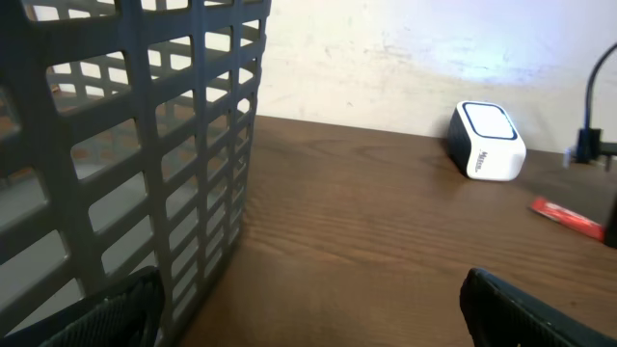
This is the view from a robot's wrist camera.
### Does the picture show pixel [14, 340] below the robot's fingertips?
Yes.

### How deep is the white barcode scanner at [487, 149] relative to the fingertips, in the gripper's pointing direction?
35.3 centimetres or so.

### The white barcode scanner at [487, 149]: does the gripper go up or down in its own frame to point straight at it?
Shift down.

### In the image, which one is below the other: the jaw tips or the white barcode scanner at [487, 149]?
In the image, the jaw tips are below the white barcode scanner at [487, 149].

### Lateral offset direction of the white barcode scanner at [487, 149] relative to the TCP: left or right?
Right, I think.

